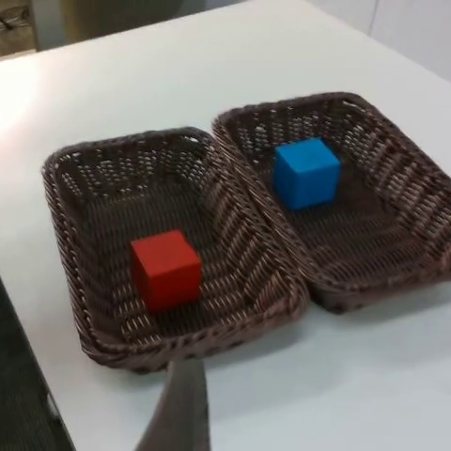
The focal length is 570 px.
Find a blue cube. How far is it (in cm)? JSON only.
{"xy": [307, 168], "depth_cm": 58.5}
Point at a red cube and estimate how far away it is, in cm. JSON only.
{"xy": [165, 263], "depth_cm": 50.3}
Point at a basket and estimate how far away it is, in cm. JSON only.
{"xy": [117, 192], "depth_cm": 65.0}
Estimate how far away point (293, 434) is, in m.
0.450
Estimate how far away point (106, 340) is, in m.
0.459
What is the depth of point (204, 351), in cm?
48.1
